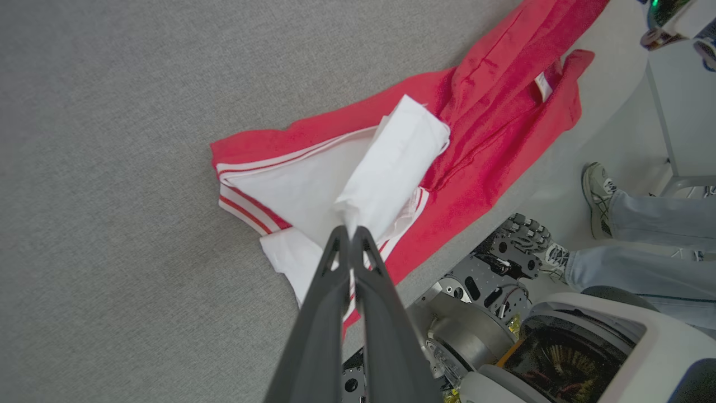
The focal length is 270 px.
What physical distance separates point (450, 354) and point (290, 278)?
35.8 cm

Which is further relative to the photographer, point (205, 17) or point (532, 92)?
point (532, 92)

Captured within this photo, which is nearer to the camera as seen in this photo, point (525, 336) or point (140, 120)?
point (140, 120)

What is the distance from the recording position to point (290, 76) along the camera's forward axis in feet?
0.732

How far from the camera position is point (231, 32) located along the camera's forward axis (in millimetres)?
206

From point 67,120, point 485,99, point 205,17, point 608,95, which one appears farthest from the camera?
point 608,95

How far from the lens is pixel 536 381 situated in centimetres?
31.0

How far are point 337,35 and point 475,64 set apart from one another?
0.403ft

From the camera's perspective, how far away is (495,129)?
257mm

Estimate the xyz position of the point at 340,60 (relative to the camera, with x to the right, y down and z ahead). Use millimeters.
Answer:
(-15, -137, 241)

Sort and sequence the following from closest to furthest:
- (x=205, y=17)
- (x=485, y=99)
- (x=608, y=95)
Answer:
1. (x=205, y=17)
2. (x=485, y=99)
3. (x=608, y=95)

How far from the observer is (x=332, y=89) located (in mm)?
238

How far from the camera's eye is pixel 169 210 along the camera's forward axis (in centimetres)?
19.2

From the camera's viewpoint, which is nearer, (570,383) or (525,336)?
(570,383)

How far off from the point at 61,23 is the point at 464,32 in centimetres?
34.4

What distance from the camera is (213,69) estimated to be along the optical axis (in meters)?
0.200

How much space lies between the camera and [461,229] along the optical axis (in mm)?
257

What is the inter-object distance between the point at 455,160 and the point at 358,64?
12.4cm

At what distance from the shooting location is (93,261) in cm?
17.5

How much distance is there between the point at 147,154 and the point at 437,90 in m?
0.233

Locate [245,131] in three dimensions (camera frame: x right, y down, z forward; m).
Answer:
(-0.081, -0.060, 0.197)

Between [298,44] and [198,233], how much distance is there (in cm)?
17.2

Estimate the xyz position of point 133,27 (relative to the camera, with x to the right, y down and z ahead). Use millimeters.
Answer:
(-157, -131, 182)
